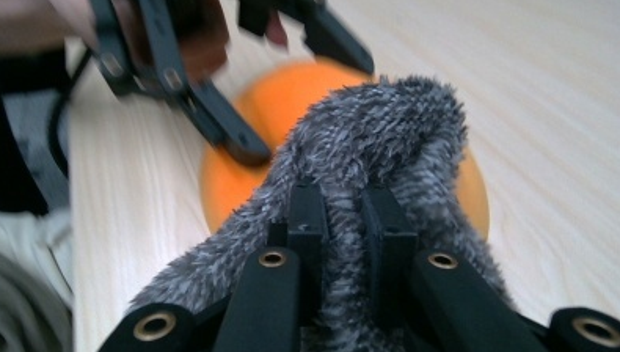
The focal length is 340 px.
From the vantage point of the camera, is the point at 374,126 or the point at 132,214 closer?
the point at 374,126

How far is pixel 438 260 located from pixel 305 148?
0.134ft

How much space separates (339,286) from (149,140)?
0.238 metres

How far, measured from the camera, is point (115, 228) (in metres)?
0.213

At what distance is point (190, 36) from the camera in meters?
0.198

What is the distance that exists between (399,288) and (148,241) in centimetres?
18.0

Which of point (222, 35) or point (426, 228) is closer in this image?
point (426, 228)

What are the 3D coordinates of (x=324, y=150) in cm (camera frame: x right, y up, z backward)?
(0.3, 0.6, -8.6)

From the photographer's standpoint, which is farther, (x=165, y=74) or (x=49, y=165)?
(x=49, y=165)

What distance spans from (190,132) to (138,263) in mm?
112

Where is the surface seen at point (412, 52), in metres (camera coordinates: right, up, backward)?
(0.100, 0.121, -0.338)

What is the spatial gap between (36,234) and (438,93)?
0.357m

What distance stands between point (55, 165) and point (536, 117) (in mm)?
1364

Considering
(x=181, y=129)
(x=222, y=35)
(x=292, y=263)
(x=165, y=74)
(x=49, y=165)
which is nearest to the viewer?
(x=292, y=263)

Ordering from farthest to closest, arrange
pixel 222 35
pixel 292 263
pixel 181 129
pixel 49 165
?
pixel 49 165 > pixel 181 129 > pixel 222 35 > pixel 292 263

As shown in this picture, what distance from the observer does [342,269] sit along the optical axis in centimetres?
7.8

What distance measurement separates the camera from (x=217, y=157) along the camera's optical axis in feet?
0.477

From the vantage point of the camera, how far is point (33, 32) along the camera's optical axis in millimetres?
233

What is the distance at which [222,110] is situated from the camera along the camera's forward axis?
0.131m

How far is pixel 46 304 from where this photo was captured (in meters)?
0.259

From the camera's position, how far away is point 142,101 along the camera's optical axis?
29.9 cm

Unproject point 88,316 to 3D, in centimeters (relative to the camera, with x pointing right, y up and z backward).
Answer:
(-11.8, -7.5, -17.7)

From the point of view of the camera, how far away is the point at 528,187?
0.226 metres
